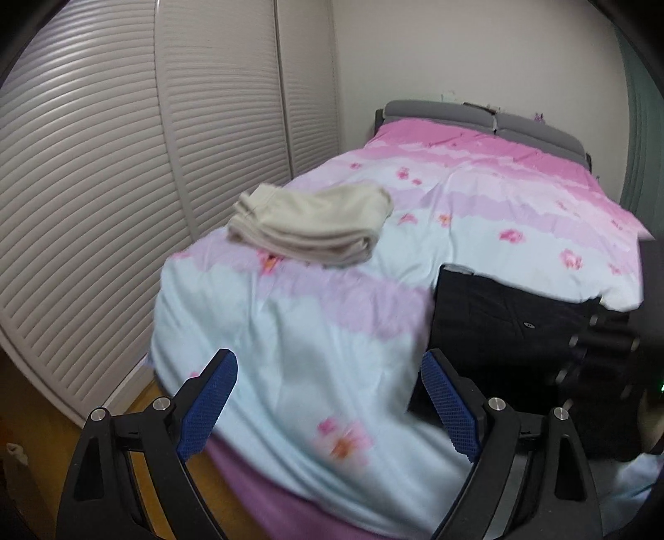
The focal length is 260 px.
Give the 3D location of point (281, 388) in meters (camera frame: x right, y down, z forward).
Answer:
(-0.054, 0.115, 0.262)

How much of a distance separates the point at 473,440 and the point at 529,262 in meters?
0.449

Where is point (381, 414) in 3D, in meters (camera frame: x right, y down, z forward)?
(0.049, 0.127, 0.222)

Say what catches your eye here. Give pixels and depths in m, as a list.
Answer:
- black pants (498, 324): 0.247 m
- bed (290, 332): 0.293 m

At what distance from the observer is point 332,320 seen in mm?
322

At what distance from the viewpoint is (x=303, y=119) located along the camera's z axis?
157.6 cm

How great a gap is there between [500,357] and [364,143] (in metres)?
2.378

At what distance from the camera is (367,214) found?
41.4 centimetres

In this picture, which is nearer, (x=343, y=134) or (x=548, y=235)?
(x=548, y=235)

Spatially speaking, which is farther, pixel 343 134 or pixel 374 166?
pixel 343 134

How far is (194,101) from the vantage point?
768 mm

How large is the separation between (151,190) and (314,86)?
156.2 centimetres

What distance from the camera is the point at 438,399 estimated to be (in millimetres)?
92

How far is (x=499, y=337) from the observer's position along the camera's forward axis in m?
0.231

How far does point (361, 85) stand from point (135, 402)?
2760 millimetres

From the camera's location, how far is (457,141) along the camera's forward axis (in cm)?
118.2

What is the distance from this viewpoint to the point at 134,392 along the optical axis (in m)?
0.755
